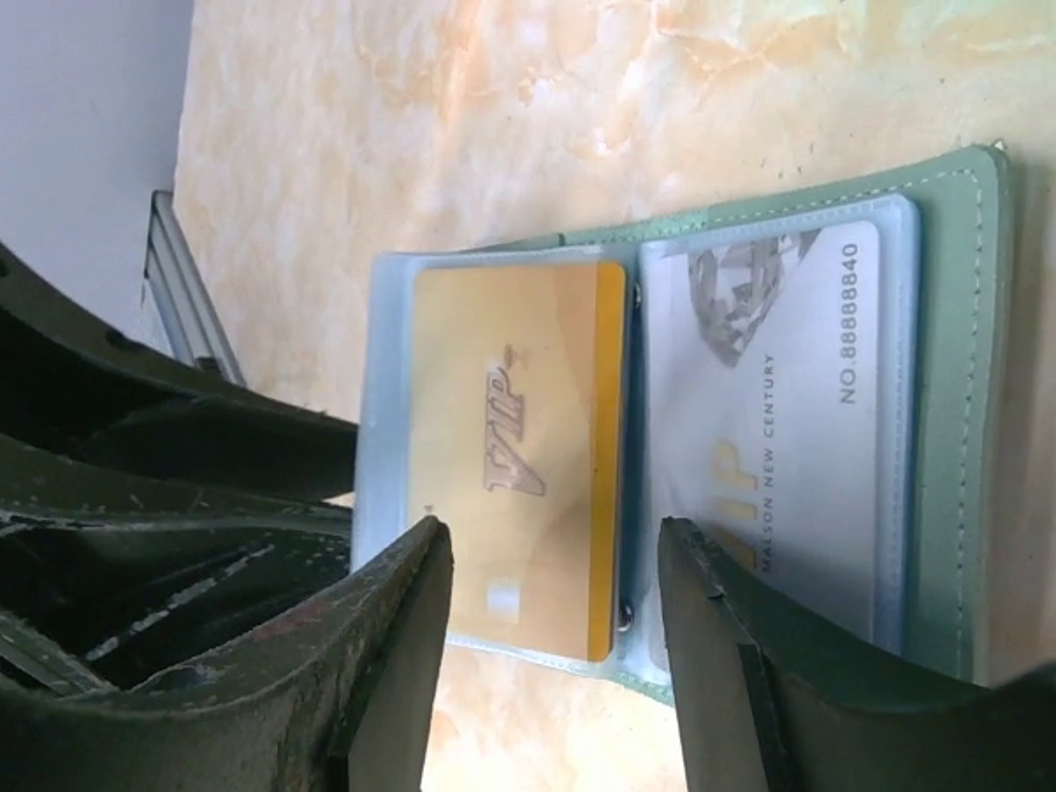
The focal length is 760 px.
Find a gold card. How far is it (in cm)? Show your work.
Pixel: (519, 325)
Endpoints: (508, 644), (522, 266)
Size in the image = sqrt((522 - 508)^2 + (644 - 266)^2) = 378 px
Physical size: about 8.5 cm
Depth = focal length * physical size / size in the image = 760 * 8.5 / 378 = 17.1 cm
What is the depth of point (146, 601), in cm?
18.0
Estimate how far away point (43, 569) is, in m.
0.17
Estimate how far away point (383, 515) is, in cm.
18.7
